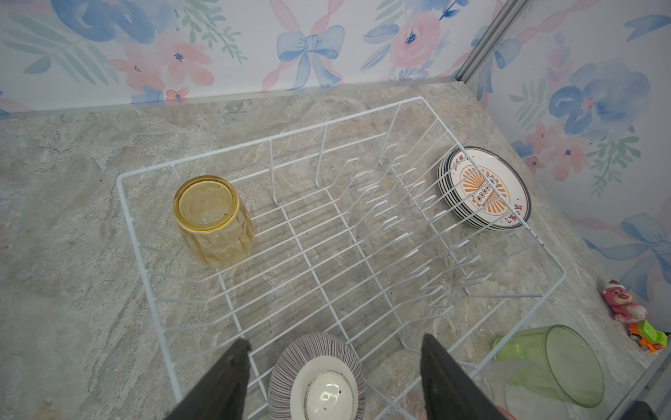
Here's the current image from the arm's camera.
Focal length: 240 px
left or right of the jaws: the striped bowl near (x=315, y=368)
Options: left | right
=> left
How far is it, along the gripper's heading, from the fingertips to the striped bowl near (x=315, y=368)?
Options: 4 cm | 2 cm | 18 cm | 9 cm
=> 9 cm
